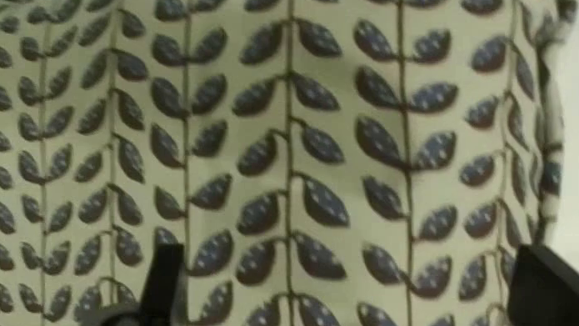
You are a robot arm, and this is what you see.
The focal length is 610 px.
The distance between the lens and the spot at (504, 1) is 23.4 cm.
The vector from the spot at (107, 125) to the spot at (558, 271) has a length of 18.8 cm.
When the spot at (324, 125) and the spot at (558, 271) are compared by camera distance, the farther is the spot at (324, 125).
Measured in 3D, the distance from the spot at (208, 100) to the spot at (539, 287) is 13.9 cm.
